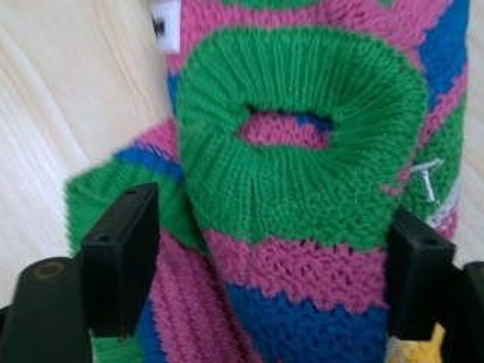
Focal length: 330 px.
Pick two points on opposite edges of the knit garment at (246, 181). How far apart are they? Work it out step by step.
Actual size: about 12.0 cm
Endpoints: (68, 181), (456, 181)
Size in pixels = 456 - 68 = 388 px
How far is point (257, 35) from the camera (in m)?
0.087
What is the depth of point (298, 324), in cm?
6.5
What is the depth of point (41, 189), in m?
0.122
